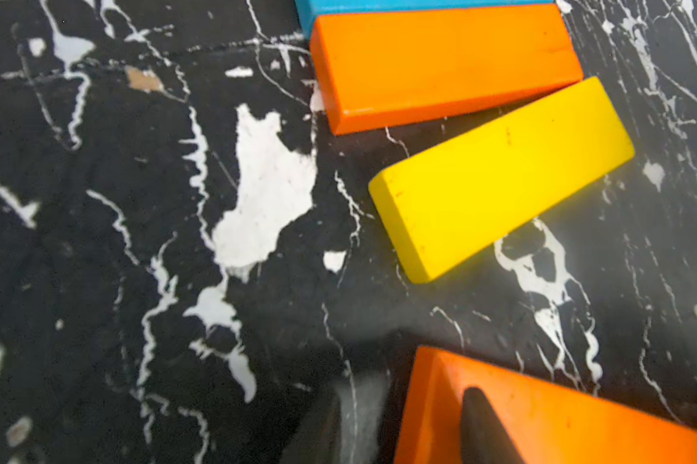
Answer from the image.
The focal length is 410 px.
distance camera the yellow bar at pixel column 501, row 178 That's 12.0 centimeters.
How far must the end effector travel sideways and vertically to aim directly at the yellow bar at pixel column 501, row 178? The offset is 2.8 centimeters to the right and 3.3 centimeters up.
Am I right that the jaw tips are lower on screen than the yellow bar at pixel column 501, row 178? Yes.
